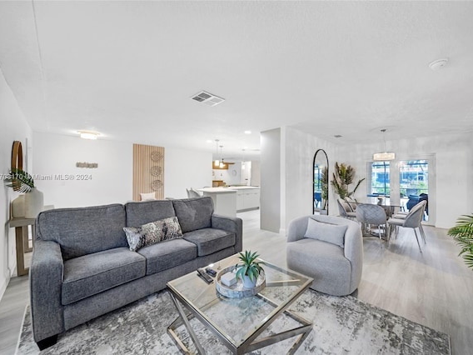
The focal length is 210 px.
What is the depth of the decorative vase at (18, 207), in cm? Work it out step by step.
Edge pixels: (19, 194), (19, 218)
Real size ~ 30.3 cm
Apparent size = 218 - 194 = 24 px
Distance from the camera = focal length * real size / apparent size = 210 * 30.3 / 24 = 265.1 cm
